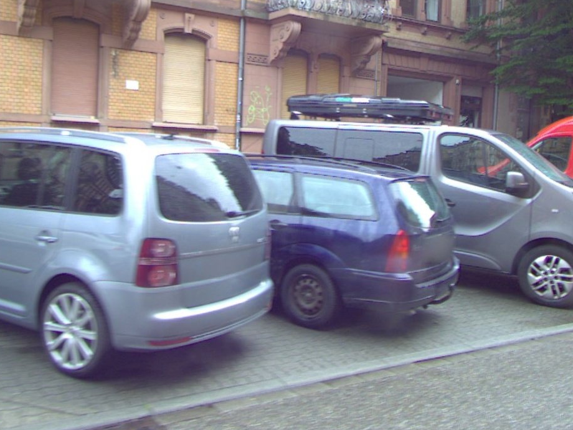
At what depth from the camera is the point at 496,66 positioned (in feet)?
59.0

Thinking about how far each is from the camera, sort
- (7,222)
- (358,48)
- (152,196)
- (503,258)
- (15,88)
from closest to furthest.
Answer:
(152,196) < (7,222) < (503,258) < (15,88) < (358,48)

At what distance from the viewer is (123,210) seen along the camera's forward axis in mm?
3893

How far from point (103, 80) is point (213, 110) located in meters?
2.93

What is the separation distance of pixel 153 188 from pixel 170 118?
11.3 metres

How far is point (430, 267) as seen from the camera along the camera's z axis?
571cm

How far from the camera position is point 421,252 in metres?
5.68

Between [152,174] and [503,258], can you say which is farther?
[503,258]

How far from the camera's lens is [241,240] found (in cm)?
456

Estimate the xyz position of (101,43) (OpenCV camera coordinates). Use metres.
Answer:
(-4.21, -3.73, 13.43)

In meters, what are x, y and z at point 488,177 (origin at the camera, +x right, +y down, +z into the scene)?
(2.35, -0.43, 7.41)

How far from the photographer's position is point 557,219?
709 centimetres

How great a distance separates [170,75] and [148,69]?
72 cm

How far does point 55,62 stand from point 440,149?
922 cm

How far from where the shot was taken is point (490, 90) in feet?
70.4

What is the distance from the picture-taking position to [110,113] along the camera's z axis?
45.2 feet

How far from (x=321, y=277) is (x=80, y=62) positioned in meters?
10.0

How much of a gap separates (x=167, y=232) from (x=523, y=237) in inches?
194

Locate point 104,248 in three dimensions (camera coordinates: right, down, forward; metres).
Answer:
(-1.20, 0.21, 3.97)

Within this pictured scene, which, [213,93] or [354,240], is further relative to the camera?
[213,93]

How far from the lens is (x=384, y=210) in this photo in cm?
540

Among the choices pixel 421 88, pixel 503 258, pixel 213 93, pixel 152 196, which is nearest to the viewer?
pixel 152 196

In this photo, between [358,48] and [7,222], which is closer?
[7,222]
